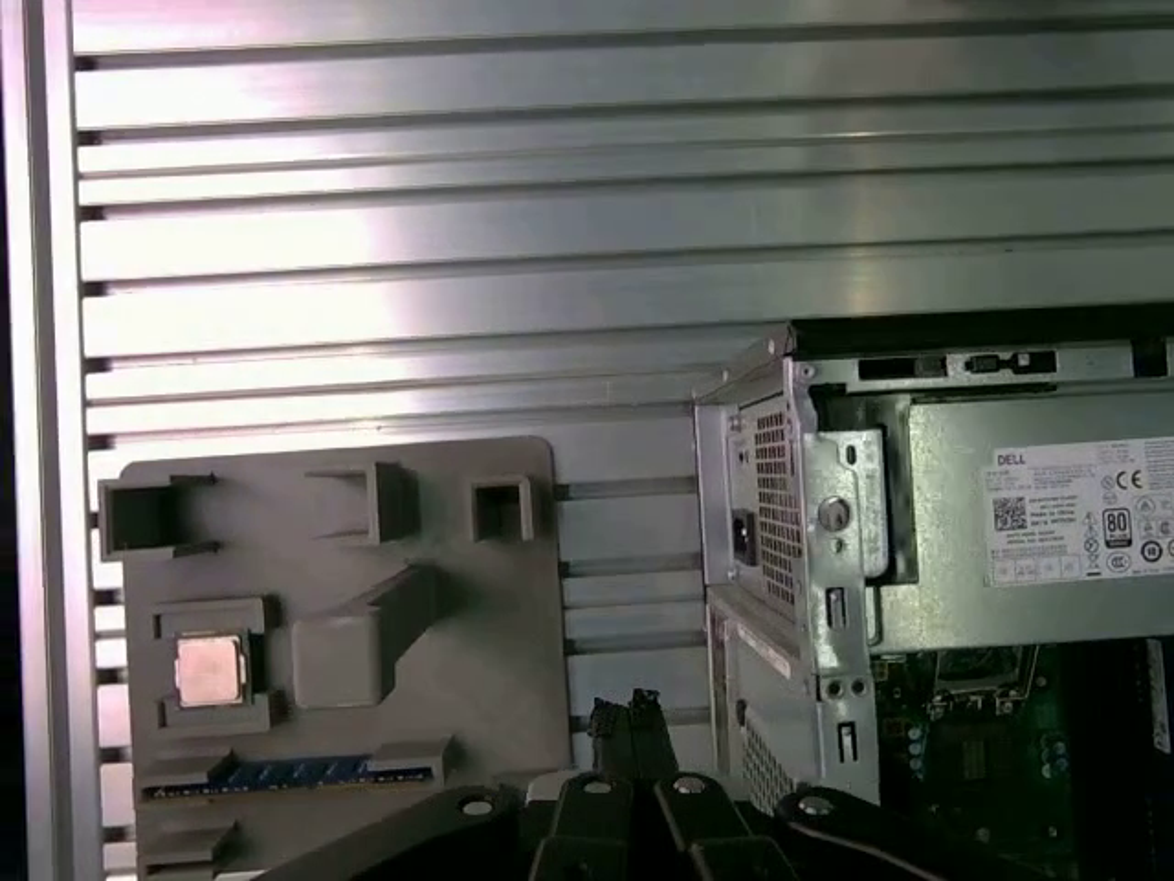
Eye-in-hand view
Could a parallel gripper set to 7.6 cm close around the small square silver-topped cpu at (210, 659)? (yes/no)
Yes.

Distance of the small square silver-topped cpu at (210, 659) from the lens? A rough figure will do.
35 cm.

